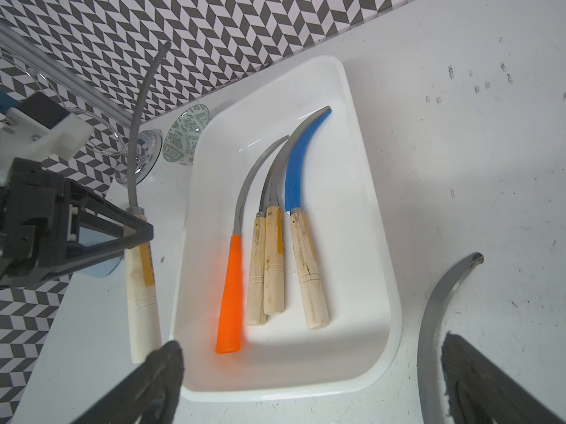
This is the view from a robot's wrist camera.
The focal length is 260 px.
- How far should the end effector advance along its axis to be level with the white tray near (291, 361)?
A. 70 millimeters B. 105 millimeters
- B
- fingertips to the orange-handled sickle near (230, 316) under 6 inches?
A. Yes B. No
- B
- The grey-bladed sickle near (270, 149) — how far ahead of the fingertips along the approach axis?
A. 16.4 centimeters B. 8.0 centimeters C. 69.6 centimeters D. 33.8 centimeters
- D
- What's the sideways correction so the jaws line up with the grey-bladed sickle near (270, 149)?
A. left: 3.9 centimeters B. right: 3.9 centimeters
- A
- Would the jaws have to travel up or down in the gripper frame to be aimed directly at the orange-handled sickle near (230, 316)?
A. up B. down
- B
